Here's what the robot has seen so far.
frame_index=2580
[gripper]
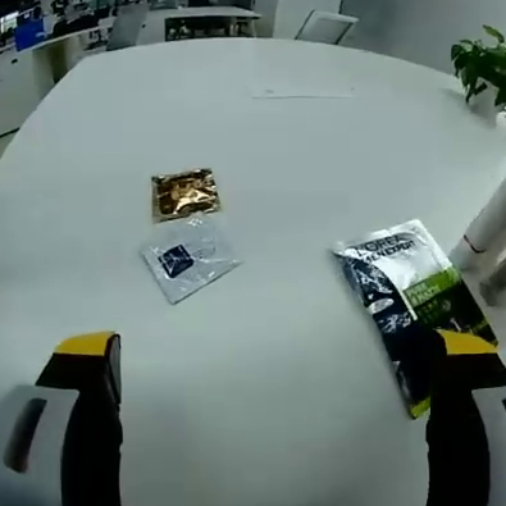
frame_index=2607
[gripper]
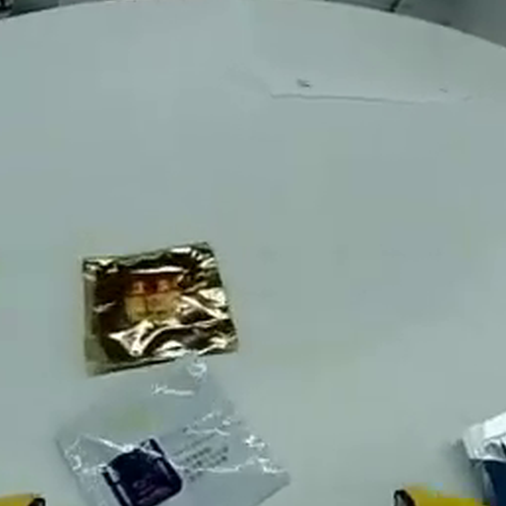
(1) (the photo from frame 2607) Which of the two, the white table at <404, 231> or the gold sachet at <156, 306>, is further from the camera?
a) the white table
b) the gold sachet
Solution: a) the white table
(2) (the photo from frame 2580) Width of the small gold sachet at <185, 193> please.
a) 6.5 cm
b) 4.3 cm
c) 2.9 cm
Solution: a) 6.5 cm
